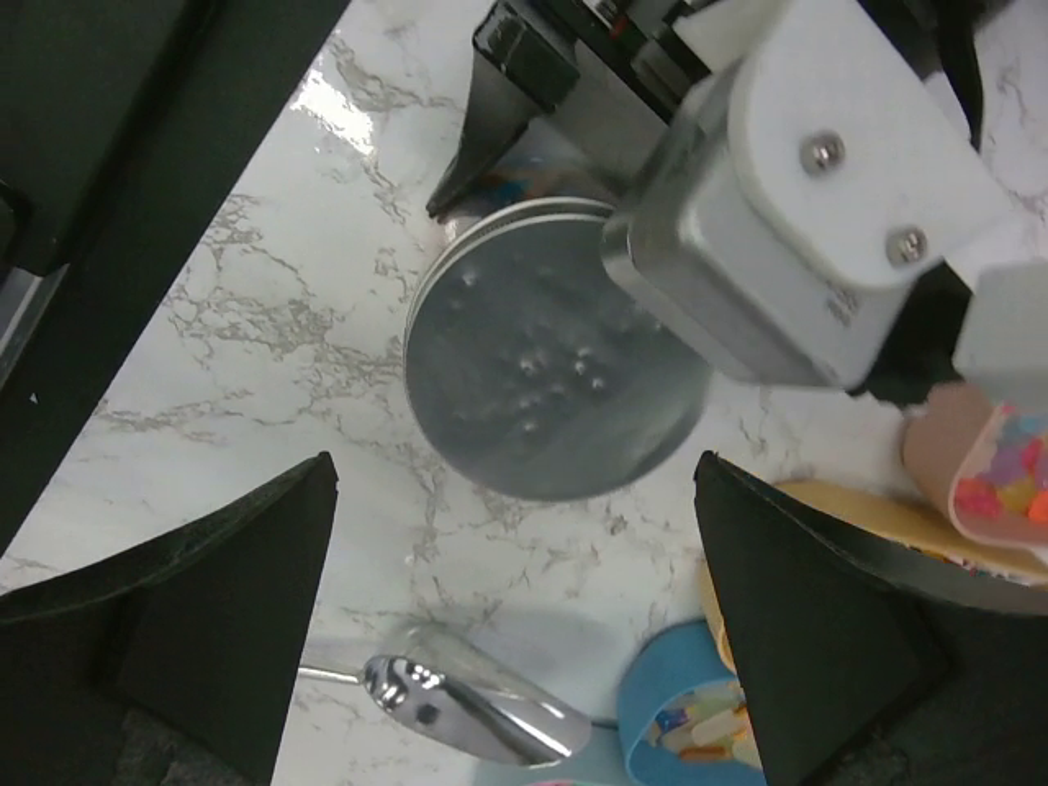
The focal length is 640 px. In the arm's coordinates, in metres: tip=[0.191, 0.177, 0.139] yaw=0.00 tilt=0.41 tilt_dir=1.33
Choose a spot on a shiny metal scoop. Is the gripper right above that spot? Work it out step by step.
Shiny metal scoop: pixel (434, 683)
Spot straight below the gripper: (502, 422)
Offset right in the image ≈ -0.032 m
Offset up in the image ≈ -0.182 m
Image right, in the arm's axes = (cos(yaw), sin(yaw)) = (cos(0.00), sin(0.00)) = (1.000, 0.000)
Image up, in the arm's axes = (-sin(yaw), cos(yaw)) = (0.000, 1.000)
Move = offset right * image right + offset up * image up = -0.032 * (1.000, 0.000) + (-0.182) * (0.000, 1.000) = (-0.032, -0.182) m
Goal = tip + move = (0.191, 0.177) + (-0.032, -0.182) = (0.159, -0.005) m
Distance to move = sqrt((-0.032)^2 + (-0.182)^2) = 0.185 m
Lined up (within 0.02 m)? 0.185 >= 0.02, so no
